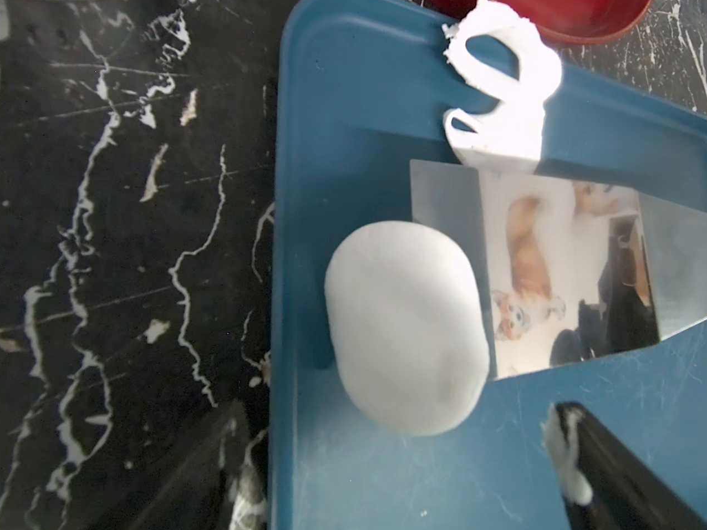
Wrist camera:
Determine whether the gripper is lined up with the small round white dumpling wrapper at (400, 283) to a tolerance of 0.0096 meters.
No.
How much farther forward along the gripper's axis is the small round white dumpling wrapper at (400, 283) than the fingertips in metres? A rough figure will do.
About 0.03 meters.
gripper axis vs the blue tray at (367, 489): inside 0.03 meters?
No.
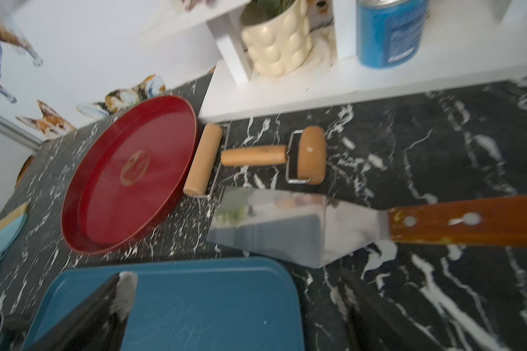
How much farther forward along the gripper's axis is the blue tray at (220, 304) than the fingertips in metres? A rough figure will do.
About 0.08 meters.
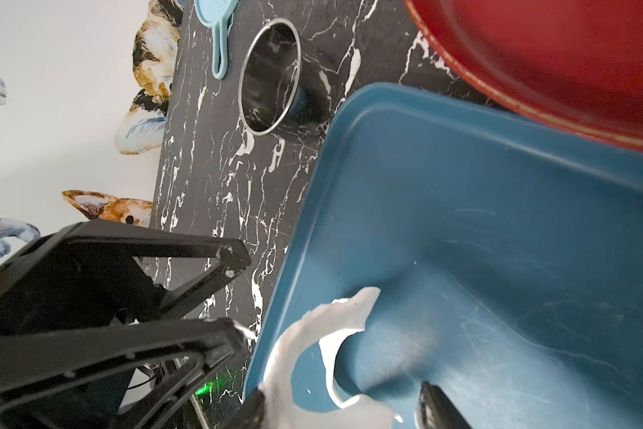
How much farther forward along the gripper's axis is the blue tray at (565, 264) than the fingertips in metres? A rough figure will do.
About 0.04 meters.
